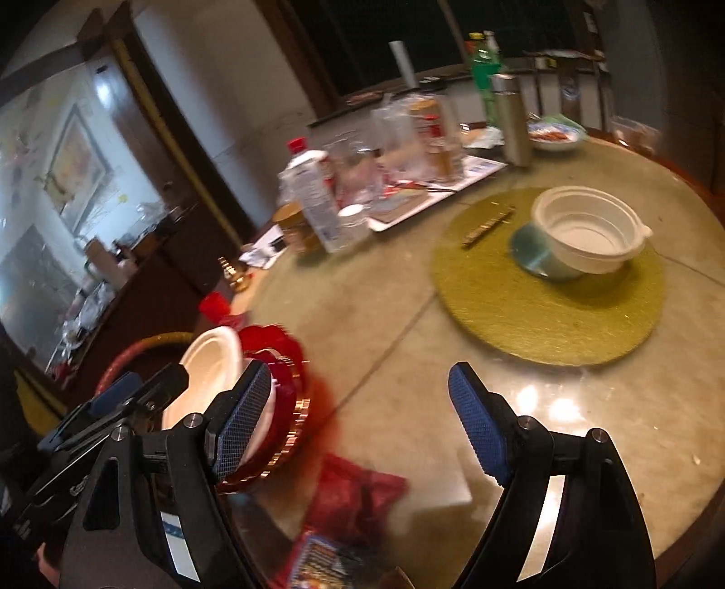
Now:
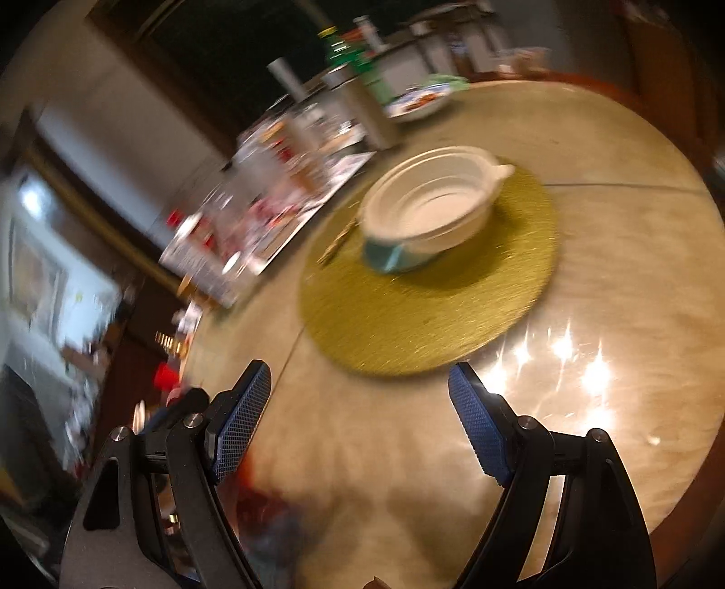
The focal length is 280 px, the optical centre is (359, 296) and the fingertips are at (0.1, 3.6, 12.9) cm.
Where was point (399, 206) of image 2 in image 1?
[553, 221]
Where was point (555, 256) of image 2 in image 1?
[661, 308]
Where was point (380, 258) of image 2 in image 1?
[525, 257]
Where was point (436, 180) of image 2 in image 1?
[587, 214]
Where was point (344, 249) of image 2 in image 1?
[488, 239]
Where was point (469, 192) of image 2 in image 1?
[611, 237]
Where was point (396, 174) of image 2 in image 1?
[557, 194]
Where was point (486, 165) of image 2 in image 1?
[638, 222]
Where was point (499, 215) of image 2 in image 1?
[626, 265]
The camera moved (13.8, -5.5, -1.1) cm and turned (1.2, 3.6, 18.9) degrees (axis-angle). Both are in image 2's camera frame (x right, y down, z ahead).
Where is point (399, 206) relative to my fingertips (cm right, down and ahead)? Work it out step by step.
Same point in image 1: (553, 221)
Lens distortion: too large to triangulate
Estimated depth ≈ 31.0 cm
Right of the camera ≈ 4.7 cm
Down from the camera ≈ -10.3 cm
From the fingertips = (right, down, depth) − fingertips = (4.7, -10.3, 31.0) − (0.1, 3.6, 12.9) = (4.6, -13.9, 18.1) cm
If I closed now, would that point be between the fingertips? no
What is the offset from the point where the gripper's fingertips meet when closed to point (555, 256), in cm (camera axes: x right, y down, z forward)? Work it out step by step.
Same point in image 1: (661, 308)
Lens distortion: too large to triangulate
Estimated depth ≈ 19.6 cm
Right of the camera ≈ 16.9 cm
Down from the camera ≈ -3.4 cm
From the fingertips = (right, down, depth) − fingertips = (16.9, -3.4, 19.6) − (0.1, 3.6, 12.9) = (16.8, -7.0, 6.7) cm
If I closed now, would that point be between the fingertips? no
